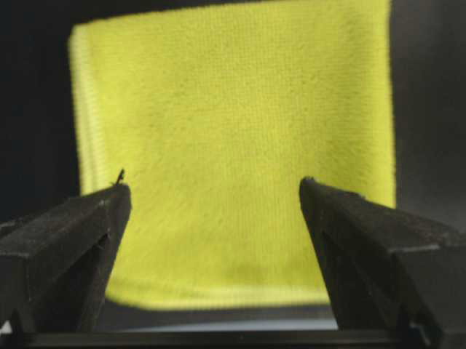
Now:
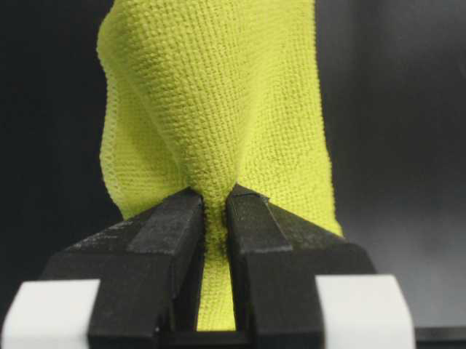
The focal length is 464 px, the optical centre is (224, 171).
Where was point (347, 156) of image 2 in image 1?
[416, 180]
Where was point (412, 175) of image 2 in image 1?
out of view
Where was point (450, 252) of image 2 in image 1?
out of view
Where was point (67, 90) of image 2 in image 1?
[30, 75]
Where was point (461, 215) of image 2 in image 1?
out of view
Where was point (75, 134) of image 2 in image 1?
[41, 136]
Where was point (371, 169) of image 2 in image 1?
[448, 198]
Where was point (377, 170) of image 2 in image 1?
[455, 200]
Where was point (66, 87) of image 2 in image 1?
[29, 71]
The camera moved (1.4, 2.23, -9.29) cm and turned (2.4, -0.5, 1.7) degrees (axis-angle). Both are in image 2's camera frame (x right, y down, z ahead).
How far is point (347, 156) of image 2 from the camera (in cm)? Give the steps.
Match in image 1: (416, 180)
Lens distortion: small
Corrected for the turn = (416, 180) rotated by (-2.4, 0.5, -1.7) degrees = (422, 194)
Parallax in x = 422 - 347 = 75 px
Pixels from centre = 422 - 224 = 198 px
Depth = (focal length · move right - pixels from centre · move ahead) / parallax = (464 · 1.4 - 198 · (-9.29)) / 75 = (649.6 - (-1839.42)) / 75 = 2489.02 / 75 = 33.2 cm
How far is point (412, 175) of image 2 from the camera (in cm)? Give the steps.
Match in image 1: out of view, so can't triangulate
Depth by eye ≈ 33.0 cm
